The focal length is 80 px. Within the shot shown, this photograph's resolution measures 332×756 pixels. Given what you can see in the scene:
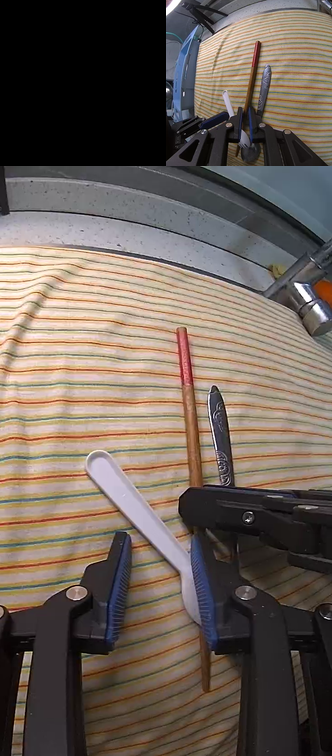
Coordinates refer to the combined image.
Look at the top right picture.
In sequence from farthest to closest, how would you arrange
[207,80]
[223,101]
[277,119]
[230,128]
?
[207,80] → [223,101] → [277,119] → [230,128]

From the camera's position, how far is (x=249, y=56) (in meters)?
0.131

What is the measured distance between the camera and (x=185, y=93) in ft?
0.633

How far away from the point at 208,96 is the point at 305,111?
0.191 metres

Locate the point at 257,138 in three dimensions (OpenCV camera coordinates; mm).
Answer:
(9, 52, 63)

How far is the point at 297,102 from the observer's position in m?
0.085

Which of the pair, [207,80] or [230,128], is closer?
[230,128]

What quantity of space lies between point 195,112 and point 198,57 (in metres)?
0.177

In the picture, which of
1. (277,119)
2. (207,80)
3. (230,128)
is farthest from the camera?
(207,80)

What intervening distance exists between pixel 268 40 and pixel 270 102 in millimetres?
96

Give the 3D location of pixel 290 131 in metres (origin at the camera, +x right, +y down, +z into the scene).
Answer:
(0.042, 0.047, 0.062)

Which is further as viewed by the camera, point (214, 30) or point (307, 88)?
point (214, 30)

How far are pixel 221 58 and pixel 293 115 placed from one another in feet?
0.546

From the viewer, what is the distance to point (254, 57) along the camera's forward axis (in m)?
0.120

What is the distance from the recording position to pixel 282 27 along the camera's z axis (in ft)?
0.346

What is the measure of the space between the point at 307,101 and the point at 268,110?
5.4cm

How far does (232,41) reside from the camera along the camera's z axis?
156 mm

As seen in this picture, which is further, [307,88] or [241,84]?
[241,84]

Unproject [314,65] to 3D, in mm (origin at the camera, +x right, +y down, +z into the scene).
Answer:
(85, -24, 79)

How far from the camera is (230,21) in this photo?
0.240m

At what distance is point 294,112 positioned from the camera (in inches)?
3.37

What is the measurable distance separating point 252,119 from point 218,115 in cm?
7.2

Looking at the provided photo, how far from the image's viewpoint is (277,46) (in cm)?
10.8
